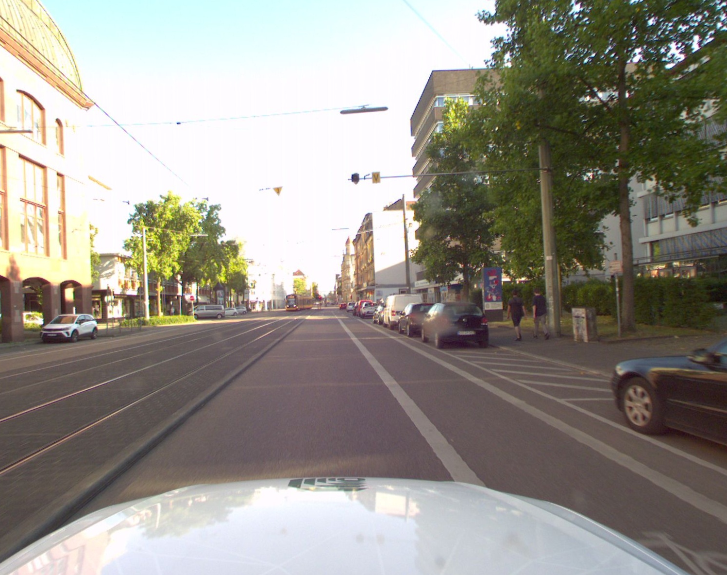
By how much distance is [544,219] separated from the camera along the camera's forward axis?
1690 cm

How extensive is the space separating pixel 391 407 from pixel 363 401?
611 mm

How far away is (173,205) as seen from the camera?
2143 inches

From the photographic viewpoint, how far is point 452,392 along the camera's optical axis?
8.26 meters

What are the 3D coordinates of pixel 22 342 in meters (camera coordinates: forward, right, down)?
(23.85, -18.59, 2.93)

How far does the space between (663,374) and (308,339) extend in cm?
1577

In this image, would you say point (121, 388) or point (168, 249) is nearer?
point (121, 388)

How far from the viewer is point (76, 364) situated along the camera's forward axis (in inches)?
531

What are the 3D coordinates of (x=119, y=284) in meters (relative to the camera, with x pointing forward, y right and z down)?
(52.65, -28.75, -0.32)

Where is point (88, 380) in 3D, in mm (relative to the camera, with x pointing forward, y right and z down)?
(10032, -6233, 2075)

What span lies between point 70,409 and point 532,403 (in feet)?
23.7

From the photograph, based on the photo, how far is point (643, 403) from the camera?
5.63 m

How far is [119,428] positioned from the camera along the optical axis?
5857mm

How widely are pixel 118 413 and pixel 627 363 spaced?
275 inches

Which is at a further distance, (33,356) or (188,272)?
(188,272)

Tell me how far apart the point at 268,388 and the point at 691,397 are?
21.2 feet

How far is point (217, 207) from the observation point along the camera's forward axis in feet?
214

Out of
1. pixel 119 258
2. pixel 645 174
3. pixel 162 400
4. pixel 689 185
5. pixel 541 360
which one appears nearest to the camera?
pixel 162 400

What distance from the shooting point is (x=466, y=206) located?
30.2m

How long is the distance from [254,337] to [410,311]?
748 centimetres

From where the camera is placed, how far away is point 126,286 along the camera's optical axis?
180 feet

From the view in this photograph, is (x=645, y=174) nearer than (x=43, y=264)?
Yes

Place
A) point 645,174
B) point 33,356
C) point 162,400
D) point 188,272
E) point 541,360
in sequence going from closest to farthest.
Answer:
point 162,400, point 541,360, point 645,174, point 33,356, point 188,272
